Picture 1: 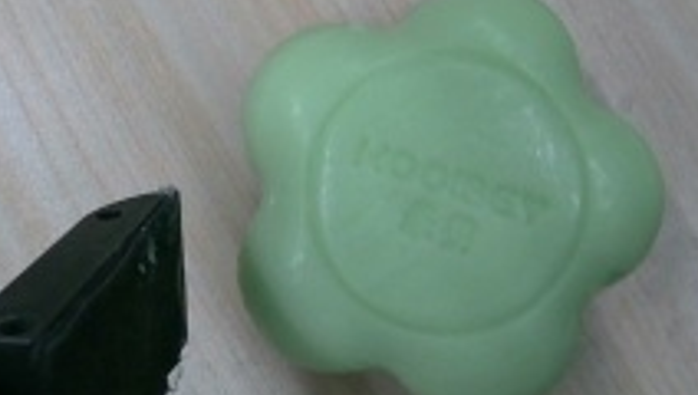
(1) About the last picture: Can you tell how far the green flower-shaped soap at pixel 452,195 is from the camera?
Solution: 100 mm
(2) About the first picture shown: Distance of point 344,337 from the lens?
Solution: 101 mm
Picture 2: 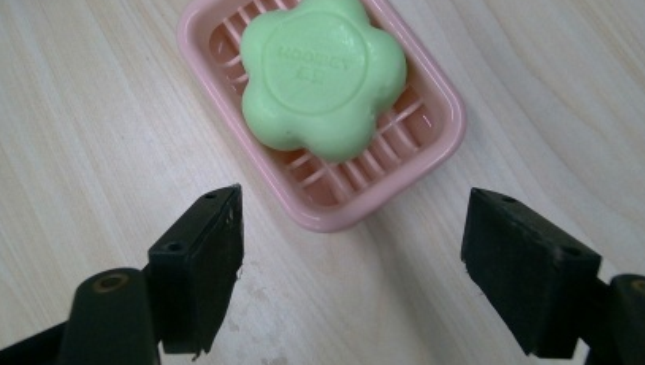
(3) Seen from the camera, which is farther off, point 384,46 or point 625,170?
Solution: Point 625,170
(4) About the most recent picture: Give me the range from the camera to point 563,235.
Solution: 70 mm
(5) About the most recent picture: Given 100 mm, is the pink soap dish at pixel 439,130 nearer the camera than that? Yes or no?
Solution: No
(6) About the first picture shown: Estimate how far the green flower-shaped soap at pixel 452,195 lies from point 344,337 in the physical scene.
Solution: 25 mm
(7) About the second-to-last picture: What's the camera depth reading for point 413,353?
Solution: 100 mm
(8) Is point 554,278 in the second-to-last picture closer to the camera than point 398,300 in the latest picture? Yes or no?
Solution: Yes
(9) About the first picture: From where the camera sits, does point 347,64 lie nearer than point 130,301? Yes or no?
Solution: No
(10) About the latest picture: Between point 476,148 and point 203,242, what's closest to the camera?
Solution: Point 203,242
